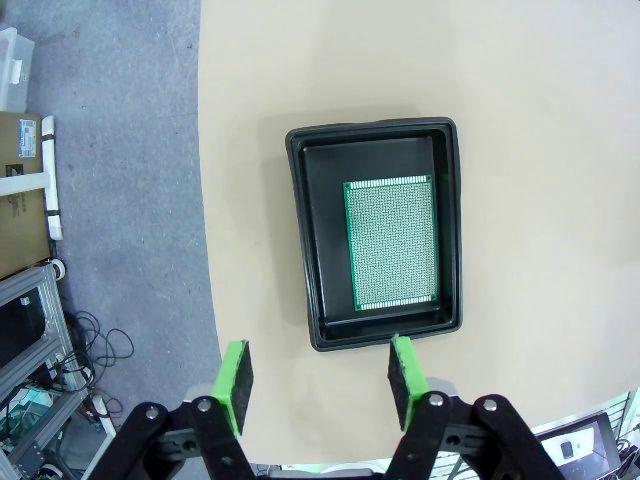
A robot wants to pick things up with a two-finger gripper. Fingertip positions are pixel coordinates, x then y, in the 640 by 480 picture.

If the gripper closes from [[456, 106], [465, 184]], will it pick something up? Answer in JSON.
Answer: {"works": false, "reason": "slips"}

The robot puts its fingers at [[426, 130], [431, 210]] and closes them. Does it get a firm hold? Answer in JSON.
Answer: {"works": false, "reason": "too_narrow"}

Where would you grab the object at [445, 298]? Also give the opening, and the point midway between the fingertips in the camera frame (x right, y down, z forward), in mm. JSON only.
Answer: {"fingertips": [[289, 245], [329, 241]], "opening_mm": 34, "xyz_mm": [-10, -1, 311]}

